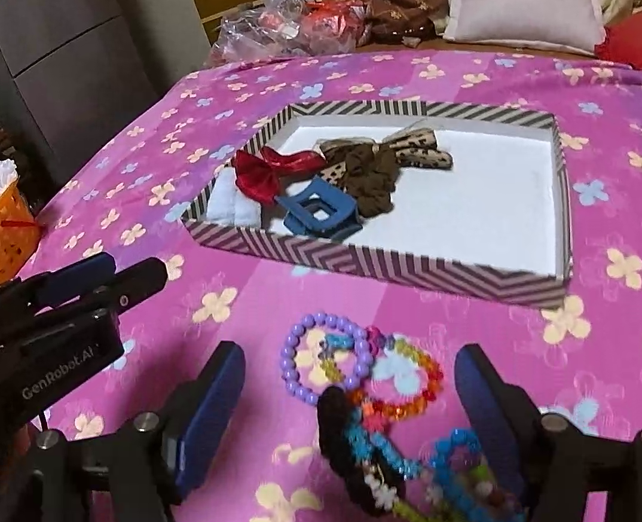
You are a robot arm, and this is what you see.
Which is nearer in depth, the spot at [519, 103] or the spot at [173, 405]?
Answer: The spot at [173, 405].
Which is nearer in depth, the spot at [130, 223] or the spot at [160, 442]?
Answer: The spot at [160, 442].
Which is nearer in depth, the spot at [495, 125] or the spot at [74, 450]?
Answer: The spot at [74, 450].
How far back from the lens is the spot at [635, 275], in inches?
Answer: 7.9in.
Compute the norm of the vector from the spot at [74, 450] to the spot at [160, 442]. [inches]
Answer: 1.0in.
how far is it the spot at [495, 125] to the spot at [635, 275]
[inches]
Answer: 8.8in.
